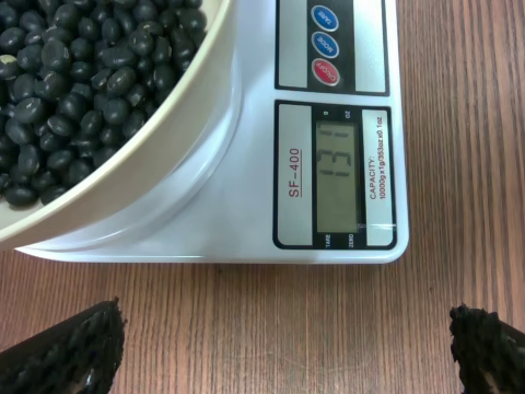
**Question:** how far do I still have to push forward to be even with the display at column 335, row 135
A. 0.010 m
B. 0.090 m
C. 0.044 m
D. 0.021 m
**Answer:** B

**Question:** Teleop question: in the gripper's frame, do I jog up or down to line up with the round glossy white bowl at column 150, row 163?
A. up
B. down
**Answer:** A

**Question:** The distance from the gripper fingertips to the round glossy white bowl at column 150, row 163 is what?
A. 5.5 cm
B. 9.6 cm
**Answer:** A

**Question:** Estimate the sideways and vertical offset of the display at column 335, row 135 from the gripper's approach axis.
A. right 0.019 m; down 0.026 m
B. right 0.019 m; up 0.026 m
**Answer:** B

